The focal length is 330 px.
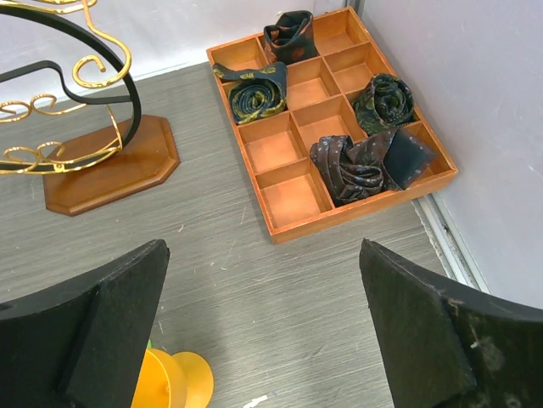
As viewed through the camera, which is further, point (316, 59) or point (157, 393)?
point (316, 59)

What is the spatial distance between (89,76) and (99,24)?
10.9 centimetres

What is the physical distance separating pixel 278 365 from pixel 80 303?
37.0 centimetres

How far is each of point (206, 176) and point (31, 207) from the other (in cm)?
28.3

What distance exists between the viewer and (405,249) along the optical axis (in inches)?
17.60

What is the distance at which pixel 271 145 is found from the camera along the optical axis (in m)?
0.52

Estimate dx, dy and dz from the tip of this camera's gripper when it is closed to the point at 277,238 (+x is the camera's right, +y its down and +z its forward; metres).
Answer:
(0.017, 0.022, 0.291)

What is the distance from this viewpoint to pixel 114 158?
0.53 metres

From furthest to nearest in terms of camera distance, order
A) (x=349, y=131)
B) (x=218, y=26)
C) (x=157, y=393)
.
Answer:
(x=218, y=26), (x=349, y=131), (x=157, y=393)

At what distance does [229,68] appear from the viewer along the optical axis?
23.11 inches

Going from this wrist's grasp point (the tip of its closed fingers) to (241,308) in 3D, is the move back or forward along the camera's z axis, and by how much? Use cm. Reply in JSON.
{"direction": "forward", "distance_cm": 28.6}

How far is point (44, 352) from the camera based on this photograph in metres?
0.07

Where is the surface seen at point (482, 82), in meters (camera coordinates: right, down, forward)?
(0.242, -0.140, 0.370)

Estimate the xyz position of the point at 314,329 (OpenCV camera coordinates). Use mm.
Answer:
(60, 153, 418)

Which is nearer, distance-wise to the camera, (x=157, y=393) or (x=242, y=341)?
(x=157, y=393)

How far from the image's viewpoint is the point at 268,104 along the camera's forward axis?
50.5 cm

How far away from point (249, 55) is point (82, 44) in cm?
27.8

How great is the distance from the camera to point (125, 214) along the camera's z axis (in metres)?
0.50

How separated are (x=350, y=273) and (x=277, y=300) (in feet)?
0.34

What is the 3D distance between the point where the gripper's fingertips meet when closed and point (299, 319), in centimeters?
30.5

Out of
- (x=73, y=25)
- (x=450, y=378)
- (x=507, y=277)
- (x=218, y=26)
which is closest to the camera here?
(x=450, y=378)

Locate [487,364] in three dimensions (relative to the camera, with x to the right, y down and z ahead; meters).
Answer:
(0.042, 0.030, 0.063)

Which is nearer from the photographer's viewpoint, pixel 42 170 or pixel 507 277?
pixel 507 277

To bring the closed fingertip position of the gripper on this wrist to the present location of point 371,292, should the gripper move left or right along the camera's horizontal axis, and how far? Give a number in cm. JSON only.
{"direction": "right", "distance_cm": 4.4}

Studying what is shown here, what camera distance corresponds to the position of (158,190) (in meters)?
0.51

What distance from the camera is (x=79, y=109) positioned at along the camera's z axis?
59.2 cm

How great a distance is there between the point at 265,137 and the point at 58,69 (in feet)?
0.93
